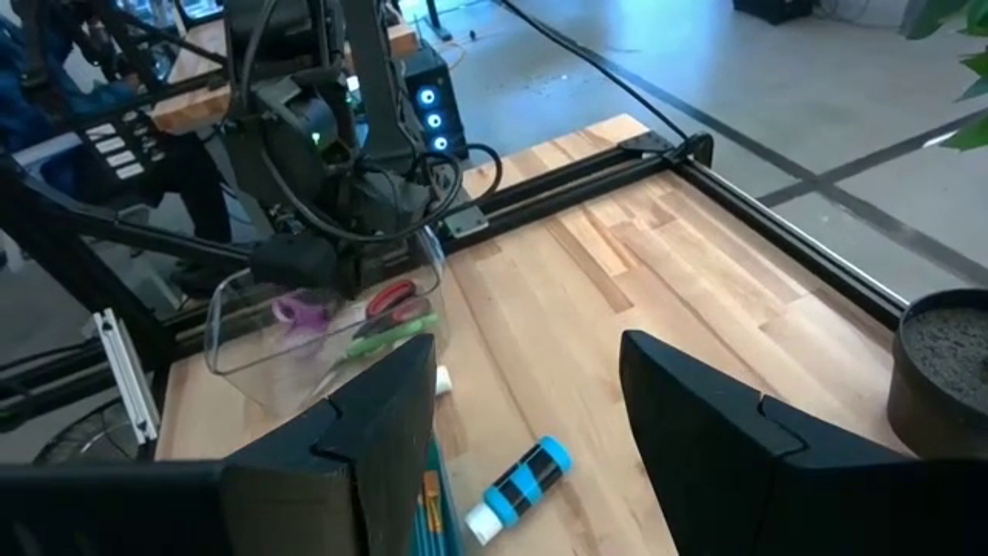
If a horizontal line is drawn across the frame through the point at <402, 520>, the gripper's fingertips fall above it.
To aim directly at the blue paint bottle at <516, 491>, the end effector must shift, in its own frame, down.
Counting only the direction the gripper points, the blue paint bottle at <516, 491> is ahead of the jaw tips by 22 cm.
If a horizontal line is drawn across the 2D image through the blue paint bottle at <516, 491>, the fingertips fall above it.
